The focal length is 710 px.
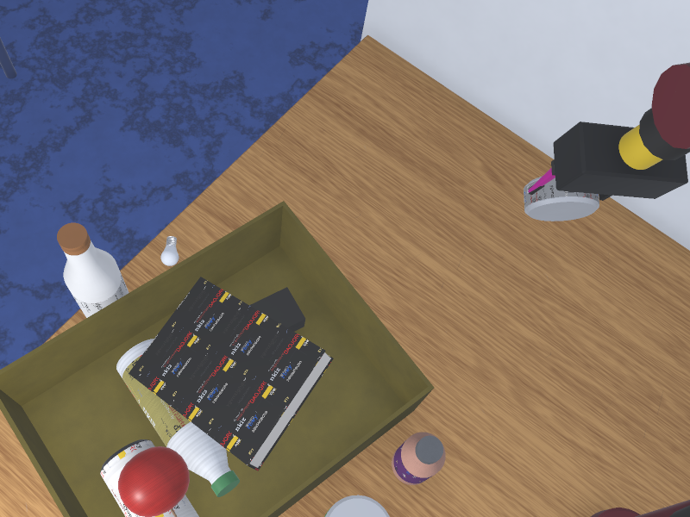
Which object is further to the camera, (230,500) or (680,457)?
(680,457)

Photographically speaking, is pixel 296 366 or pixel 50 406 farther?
pixel 50 406

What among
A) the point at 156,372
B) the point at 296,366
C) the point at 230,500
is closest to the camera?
the point at 296,366

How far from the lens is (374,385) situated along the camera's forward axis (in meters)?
0.937

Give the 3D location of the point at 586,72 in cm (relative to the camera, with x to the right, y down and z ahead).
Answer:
(33.0, -25.4, 97.0)

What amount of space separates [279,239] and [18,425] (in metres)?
0.400

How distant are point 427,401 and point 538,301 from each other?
228 millimetres

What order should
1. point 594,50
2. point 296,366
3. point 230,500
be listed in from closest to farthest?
point 296,366 → point 230,500 → point 594,50

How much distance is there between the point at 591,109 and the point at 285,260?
48.6 cm

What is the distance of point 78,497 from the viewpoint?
838mm

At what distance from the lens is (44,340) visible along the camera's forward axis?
1634 mm

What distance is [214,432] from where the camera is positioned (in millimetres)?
734

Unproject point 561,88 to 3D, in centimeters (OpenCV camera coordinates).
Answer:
(31.0, -24.4, 101.7)

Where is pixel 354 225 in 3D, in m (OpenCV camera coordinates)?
(0.013, -0.049, 1.039)

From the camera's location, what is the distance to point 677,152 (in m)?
0.635

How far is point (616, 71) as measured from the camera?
0.939 meters

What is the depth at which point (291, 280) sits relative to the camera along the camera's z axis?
987 mm

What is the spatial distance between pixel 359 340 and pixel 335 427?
11.7cm

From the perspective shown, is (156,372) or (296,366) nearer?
(296,366)

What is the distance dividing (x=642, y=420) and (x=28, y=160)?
1567 mm

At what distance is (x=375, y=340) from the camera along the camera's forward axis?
2.917 feet

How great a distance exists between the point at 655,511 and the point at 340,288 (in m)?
0.432

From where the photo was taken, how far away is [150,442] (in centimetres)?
83.3
